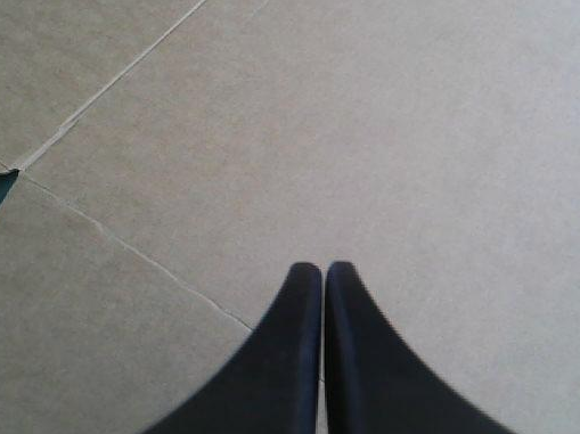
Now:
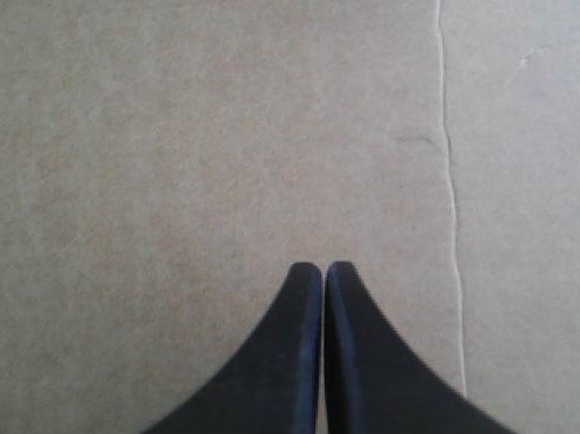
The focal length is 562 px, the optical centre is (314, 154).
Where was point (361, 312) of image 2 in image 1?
on the gripper
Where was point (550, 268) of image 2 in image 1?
out of view
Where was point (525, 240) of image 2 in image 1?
[556, 235]
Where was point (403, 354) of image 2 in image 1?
on the gripper
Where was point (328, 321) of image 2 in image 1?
on the gripper
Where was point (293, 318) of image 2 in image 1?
on the gripper
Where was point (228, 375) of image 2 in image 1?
on the gripper
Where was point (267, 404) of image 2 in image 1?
on the gripper
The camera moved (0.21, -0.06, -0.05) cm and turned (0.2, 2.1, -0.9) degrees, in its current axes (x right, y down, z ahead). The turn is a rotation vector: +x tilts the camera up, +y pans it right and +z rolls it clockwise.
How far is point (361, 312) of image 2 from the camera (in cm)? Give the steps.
In image 1: it moves with the camera, so can't triangulate
Depth by eye ≈ 9.5 cm
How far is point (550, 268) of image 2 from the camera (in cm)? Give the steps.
In image 1: out of view, so can't triangulate
Depth by eye ≈ 25.1 cm
